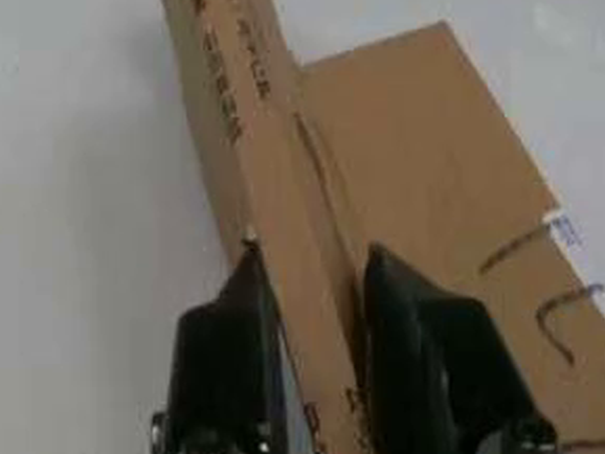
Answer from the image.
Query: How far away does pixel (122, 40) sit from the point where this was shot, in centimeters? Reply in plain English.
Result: From the lens, pixel (122, 40) is about 20.6 cm away.
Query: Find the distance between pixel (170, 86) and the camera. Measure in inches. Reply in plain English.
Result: The distance between the lens and pixel (170, 86) is 7.8 in.
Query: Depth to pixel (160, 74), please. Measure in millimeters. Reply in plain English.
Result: The estimated depth of pixel (160, 74) from the camera is 201 mm.
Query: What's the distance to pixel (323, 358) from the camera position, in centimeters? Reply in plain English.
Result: The camera sees pixel (323, 358) at a depth of 11.1 cm.
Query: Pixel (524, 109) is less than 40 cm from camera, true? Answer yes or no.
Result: Yes
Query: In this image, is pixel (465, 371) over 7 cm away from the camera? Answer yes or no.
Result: Yes
